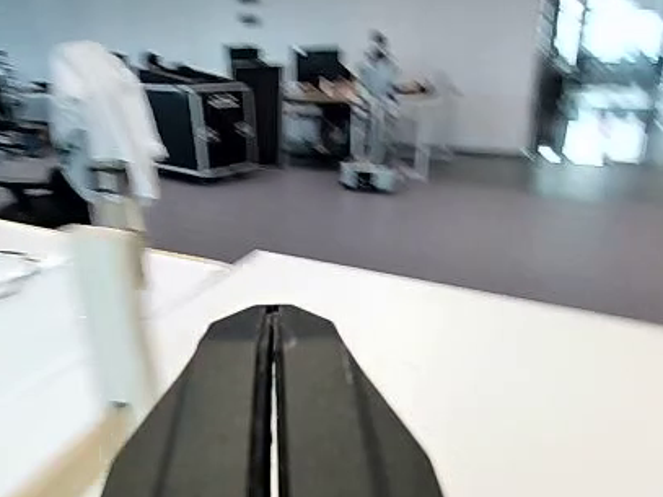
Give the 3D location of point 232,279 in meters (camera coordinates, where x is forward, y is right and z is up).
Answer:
(0.720, -0.148, -0.046)

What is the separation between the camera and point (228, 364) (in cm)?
7.1

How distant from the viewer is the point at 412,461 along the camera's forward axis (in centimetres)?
6.2

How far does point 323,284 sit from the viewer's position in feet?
2.382

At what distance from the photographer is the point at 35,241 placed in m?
0.816

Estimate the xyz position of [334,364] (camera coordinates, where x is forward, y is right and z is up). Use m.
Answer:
(0.072, 0.000, -0.017)

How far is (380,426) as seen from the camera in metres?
0.064

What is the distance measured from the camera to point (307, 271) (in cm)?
76.8

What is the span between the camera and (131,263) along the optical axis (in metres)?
0.217

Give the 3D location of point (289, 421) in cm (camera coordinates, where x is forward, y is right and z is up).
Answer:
(6.3, -0.6, -2.3)

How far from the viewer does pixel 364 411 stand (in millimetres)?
65

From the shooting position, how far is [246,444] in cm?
6.1
